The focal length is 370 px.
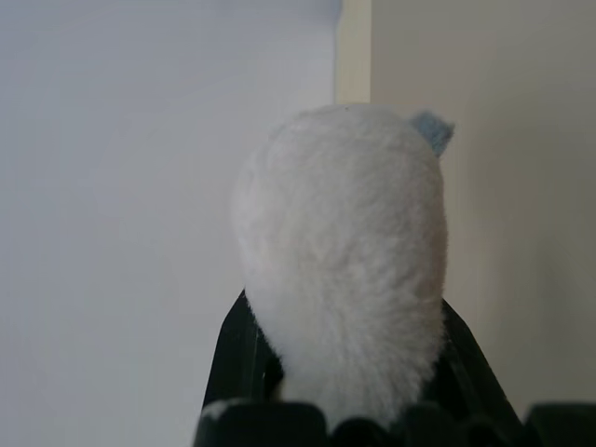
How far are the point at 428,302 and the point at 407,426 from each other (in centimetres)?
2.0

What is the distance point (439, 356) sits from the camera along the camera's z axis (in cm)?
6.1

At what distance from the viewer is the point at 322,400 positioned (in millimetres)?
58

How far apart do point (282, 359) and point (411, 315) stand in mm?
23

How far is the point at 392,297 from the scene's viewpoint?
0.059 meters

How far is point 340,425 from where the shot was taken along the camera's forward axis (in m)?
0.056

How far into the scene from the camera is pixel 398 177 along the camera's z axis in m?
0.061

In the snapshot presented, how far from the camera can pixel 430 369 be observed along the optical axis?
60mm

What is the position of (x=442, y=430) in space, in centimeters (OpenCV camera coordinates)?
(2.0, 2.9, 5.2)

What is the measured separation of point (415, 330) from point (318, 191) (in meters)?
0.028

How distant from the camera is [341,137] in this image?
64 millimetres

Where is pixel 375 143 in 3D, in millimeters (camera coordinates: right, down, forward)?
(13, -14, 63)

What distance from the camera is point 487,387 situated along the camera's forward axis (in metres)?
0.061

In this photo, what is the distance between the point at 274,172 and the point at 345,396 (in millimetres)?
38

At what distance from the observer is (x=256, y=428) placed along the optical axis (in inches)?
1.83

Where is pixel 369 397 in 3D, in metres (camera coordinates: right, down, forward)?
(0.011, 0.027, 0.057)

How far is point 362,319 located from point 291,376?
0.61 inches
